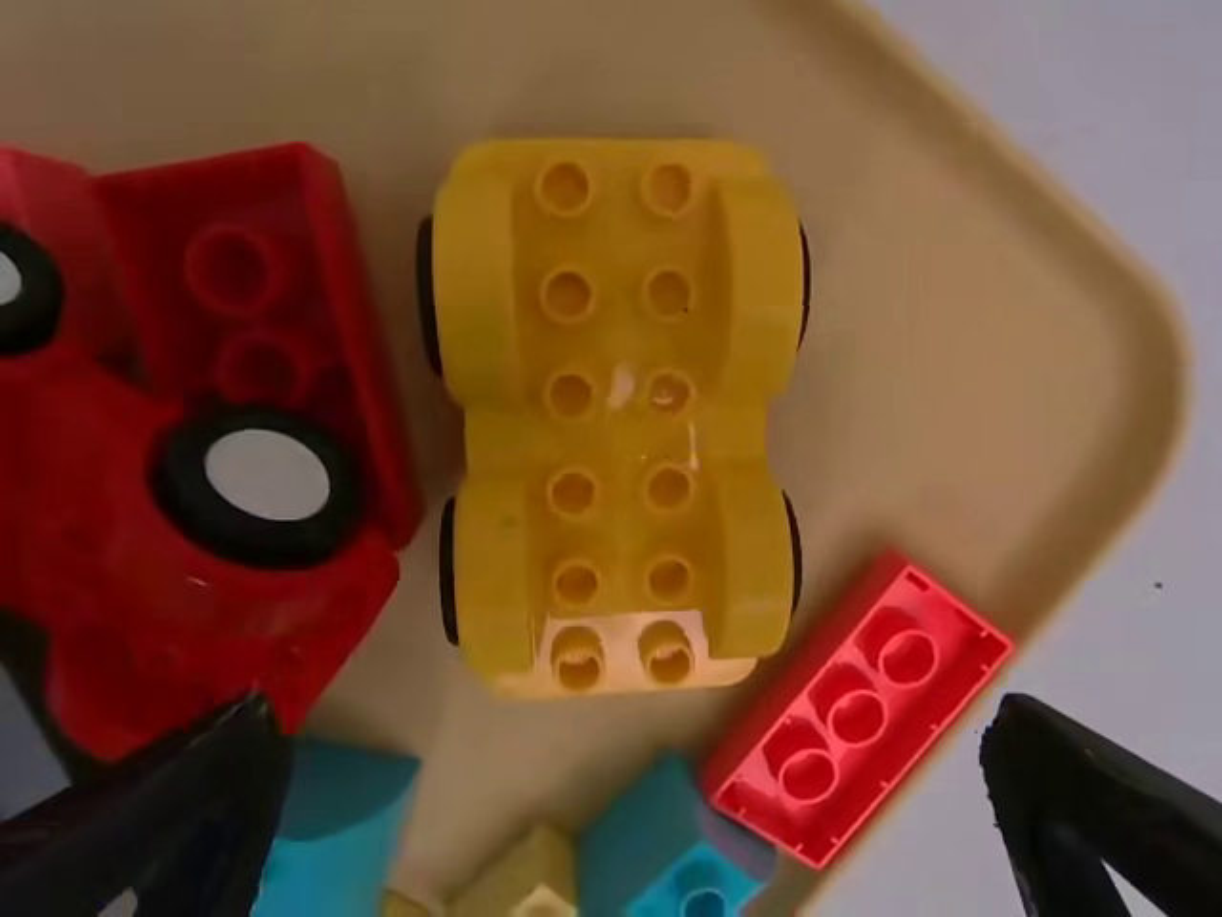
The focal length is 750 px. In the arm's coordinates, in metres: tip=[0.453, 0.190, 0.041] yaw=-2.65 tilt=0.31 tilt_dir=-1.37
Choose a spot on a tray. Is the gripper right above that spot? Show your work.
Tray: pixel (1129, 373)
Where the gripper would land: (611, 624)
Error right in the image ~ 0.111 m
Error up in the image ~ 0.043 m
Image right, in the arm's axes = (cos(yaw), sin(yaw)) = (cos(-2.65), sin(-2.65)) = (-0.882, -0.472)
Image up, in the arm's axes = (-sin(yaw), cos(yaw)) = (0.472, -0.882)
Move = error right * image right + error up * image up = 0.111 * (-0.882, -0.472) + 0.043 * (0.472, -0.882) = (-0.078, -0.090) m
Goal = tip + move = (0.453, 0.190) + (-0.078, -0.090) = (0.375, 0.100) m
Distance to move = sqrt((-0.078)**2 + (-0.090)**2) = 0.119 m
Lined up (within 0.02 m)? 0.119 >= 0.02, so no
